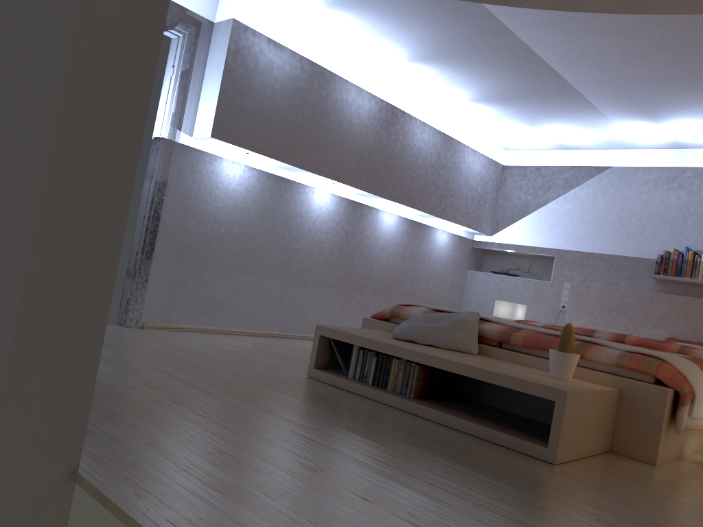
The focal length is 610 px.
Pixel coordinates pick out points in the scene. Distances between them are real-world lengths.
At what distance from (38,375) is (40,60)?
0.78 m

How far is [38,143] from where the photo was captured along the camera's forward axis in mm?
1454

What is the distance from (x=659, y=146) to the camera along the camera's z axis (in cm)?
582

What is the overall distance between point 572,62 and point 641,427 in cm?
262

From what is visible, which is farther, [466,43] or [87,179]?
[466,43]

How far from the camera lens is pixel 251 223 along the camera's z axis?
15.6 feet

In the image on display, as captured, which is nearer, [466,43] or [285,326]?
[466,43]

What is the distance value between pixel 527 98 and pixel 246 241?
2659 mm

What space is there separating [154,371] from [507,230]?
4895 millimetres

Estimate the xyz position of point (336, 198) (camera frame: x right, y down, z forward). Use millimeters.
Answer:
(-131, -576, 5406)

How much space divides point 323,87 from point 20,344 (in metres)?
3.83

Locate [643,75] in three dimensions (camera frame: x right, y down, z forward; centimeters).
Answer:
(205, -133, 428)

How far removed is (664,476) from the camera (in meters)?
2.64

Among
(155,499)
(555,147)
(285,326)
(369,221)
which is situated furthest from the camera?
(555,147)

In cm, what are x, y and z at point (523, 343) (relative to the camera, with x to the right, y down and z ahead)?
(96, 45, 341)

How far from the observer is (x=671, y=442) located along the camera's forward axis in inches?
117

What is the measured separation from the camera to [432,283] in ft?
21.8

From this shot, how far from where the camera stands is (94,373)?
1.54m

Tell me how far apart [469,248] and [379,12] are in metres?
3.57

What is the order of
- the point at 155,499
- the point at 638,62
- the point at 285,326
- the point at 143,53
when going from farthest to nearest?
the point at 285,326 > the point at 638,62 > the point at 143,53 > the point at 155,499

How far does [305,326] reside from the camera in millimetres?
5305

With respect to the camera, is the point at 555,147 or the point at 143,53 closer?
the point at 143,53

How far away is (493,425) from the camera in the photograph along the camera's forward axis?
110 inches
